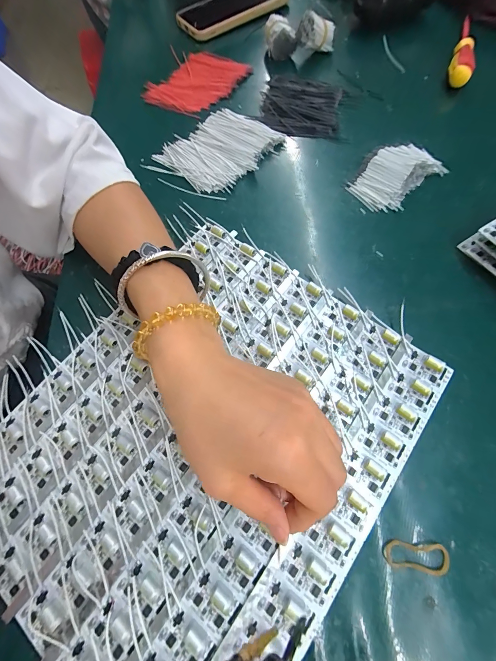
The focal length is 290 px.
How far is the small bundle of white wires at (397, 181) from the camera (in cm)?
29.6
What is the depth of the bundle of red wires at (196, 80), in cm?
39.0
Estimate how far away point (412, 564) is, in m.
0.173
